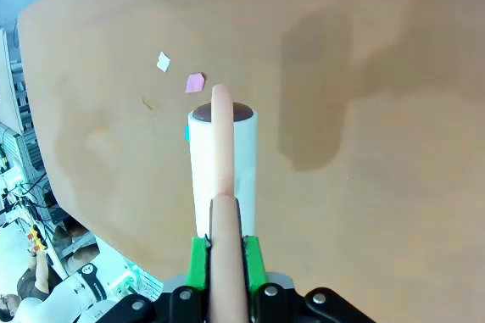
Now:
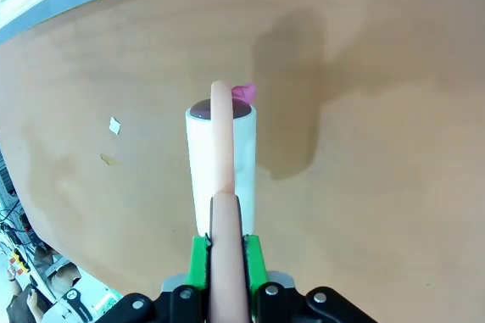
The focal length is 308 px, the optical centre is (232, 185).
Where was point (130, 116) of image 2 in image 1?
[183, 50]
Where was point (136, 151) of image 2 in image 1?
[186, 89]
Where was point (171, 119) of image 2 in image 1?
[232, 49]
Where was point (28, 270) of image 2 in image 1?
[45, 247]
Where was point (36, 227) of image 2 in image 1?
[59, 197]
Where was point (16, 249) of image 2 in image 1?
[35, 225]
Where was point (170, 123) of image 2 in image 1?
[230, 53]
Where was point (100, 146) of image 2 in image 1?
[143, 88]
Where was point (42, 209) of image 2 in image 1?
[68, 173]
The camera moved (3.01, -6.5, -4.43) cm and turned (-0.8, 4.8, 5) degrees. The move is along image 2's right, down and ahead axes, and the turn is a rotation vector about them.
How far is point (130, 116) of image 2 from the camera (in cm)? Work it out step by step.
Match in image 1: (183, 50)
Lens distortion: too large to triangulate
Depth ≈ 35.4 cm
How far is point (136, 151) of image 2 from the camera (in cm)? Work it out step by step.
Match in image 1: (186, 89)
Lens distortion: small
Corrected for the turn = (186, 89) rotated by (0.8, -4.8, -5) degrees = (150, 88)
Shift in y = 88 − 151 = -63 px
Pixels from centre = 88 − 185 = -97 px
Depth = (focal length × move down − pixels from centre × move ahead) ÷ shift = (308 × (-6.5) − (-97) × (-4.43)) ÷ (-63) = (-2002 − 429.71) ÷ (-63) = -2431.71 ÷ (-63) = 38.6 cm
